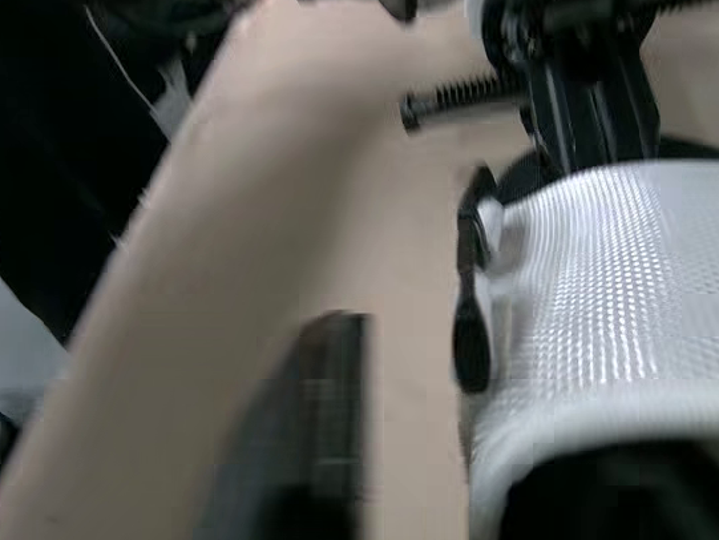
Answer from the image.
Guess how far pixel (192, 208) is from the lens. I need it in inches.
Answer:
The camera is separated from pixel (192, 208) by 8.5 inches.
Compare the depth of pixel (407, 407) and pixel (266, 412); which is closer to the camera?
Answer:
Looking at pixel (407, 407) and pixel (266, 412), the camera sits closer to pixel (266, 412).
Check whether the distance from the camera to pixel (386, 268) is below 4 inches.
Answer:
No.
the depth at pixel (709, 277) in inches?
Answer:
The depth of pixel (709, 277) is 2.8 inches.
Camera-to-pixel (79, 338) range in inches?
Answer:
From the look of it, pixel (79, 338) is 7.1 inches from the camera.
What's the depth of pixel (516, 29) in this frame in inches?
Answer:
From where the picture was taken, pixel (516, 29) is about 5.6 inches away.
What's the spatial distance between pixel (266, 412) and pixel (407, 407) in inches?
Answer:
A string stretched from pixel (266, 412) to pixel (407, 407) would measure 2.6 inches.
